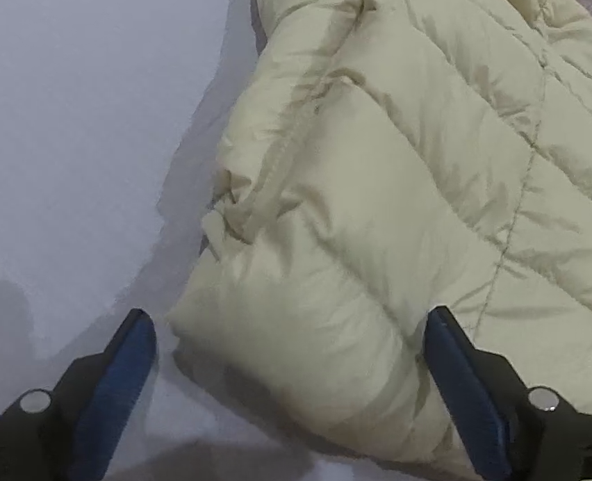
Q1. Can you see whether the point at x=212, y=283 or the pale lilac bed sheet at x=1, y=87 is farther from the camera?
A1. The pale lilac bed sheet at x=1, y=87

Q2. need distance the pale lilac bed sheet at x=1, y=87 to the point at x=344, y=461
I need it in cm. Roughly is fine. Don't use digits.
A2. Twenty centimetres

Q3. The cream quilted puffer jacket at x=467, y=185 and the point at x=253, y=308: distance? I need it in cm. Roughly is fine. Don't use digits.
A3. Nine centimetres

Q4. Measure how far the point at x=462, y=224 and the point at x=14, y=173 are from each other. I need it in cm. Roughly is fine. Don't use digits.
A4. Sixteen centimetres

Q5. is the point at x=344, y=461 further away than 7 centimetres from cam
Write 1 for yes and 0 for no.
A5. 1

